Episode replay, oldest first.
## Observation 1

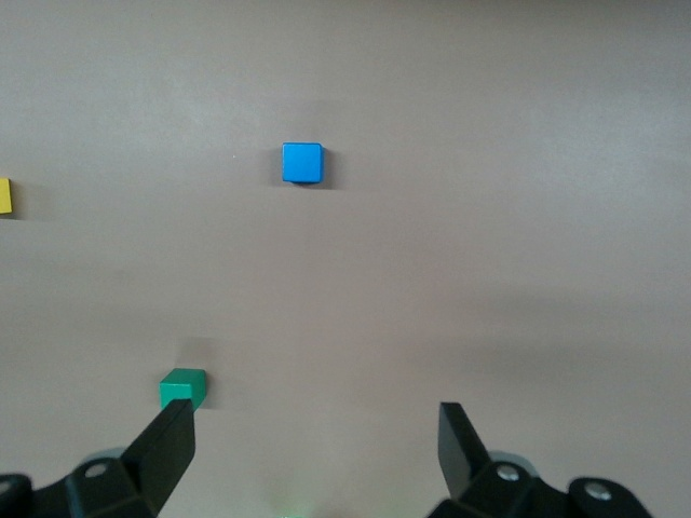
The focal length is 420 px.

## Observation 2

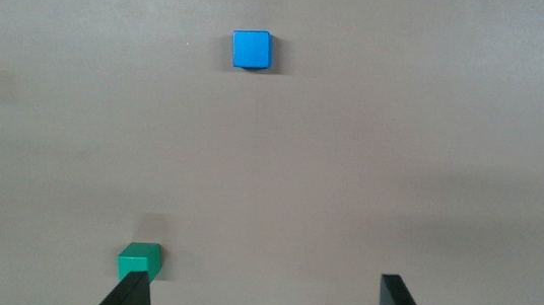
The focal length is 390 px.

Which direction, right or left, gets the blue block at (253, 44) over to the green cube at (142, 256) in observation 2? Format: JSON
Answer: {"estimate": "left"}
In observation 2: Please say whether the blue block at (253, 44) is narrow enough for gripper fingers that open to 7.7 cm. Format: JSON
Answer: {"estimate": true}
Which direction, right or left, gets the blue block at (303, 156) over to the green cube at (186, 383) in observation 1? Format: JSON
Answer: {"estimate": "left"}
